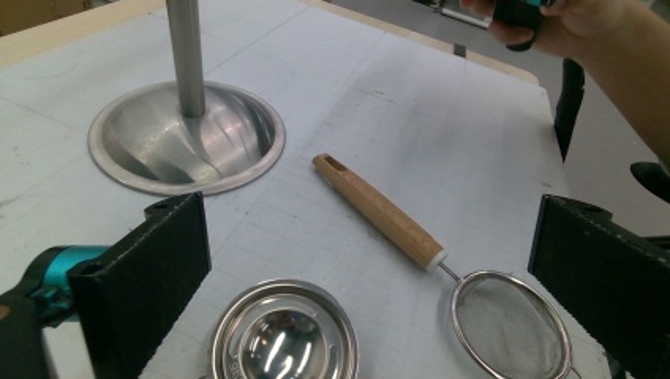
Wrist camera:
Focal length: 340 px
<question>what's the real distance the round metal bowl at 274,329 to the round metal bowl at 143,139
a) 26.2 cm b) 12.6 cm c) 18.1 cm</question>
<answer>c</answer>
